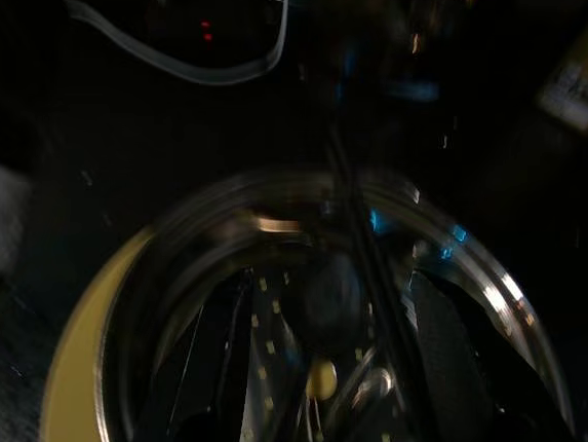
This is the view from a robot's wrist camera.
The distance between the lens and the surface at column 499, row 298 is 0.194 m.
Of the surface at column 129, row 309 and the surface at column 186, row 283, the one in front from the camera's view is the surface at column 129, row 309.
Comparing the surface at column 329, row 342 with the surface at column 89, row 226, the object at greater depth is the surface at column 89, row 226.
